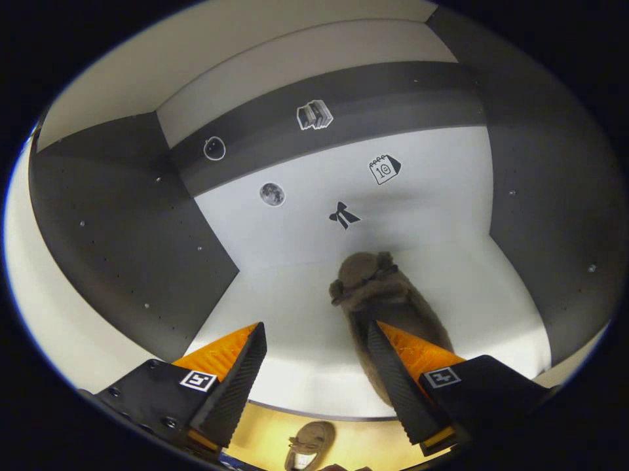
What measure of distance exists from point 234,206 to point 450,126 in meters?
0.37

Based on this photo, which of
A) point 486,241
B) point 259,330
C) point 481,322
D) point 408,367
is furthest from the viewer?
point 486,241

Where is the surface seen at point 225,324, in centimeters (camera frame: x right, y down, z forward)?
(-14.4, 16.3, 28.8)

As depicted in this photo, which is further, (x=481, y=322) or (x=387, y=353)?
(x=481, y=322)

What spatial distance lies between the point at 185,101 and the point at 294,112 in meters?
0.21

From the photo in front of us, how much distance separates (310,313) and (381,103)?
338 mm

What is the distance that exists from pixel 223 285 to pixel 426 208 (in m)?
0.39

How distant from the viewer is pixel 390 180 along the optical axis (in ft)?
0.89

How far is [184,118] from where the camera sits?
254mm

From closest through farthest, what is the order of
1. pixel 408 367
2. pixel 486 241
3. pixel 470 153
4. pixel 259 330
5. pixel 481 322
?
pixel 408 367
pixel 259 330
pixel 481 322
pixel 470 153
pixel 486 241

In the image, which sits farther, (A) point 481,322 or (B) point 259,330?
(A) point 481,322

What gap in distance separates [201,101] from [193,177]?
0.16 metres

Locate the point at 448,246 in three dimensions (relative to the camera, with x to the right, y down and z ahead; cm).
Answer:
(22.2, 2.0, 29.6)

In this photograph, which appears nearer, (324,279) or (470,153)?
(470,153)

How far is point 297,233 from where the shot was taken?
347 mm

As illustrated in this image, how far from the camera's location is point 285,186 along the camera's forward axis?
1.000 feet

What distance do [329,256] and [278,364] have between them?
0.712 feet

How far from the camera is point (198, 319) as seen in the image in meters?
0.29

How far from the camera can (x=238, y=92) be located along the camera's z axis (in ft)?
0.74

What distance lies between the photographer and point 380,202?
29.1cm

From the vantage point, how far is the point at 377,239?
12.74 inches

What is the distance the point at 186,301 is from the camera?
0.914ft

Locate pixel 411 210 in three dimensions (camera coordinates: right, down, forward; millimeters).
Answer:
(144, -42, 288)
